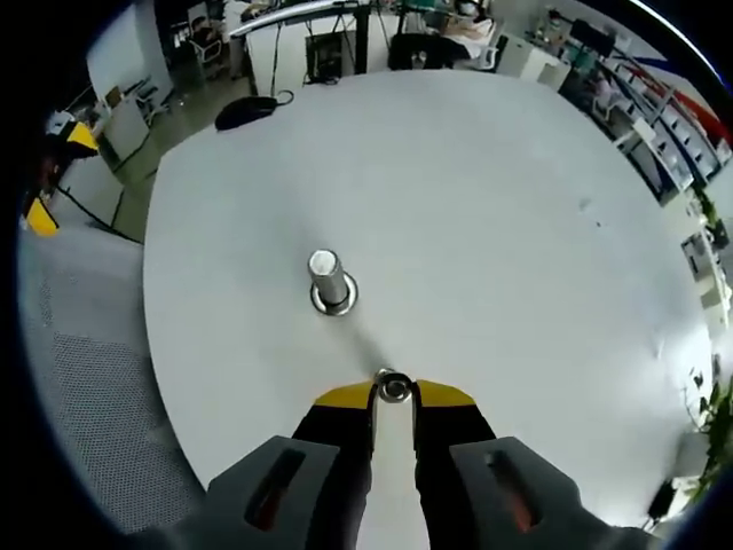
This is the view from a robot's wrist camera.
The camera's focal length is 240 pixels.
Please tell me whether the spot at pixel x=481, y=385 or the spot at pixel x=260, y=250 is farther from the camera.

the spot at pixel x=260, y=250

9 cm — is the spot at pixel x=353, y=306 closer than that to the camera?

no

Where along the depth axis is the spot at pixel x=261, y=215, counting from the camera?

about 21.9 cm

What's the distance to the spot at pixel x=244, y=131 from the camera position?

about 28.0 cm

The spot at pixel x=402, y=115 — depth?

about 30.3 cm

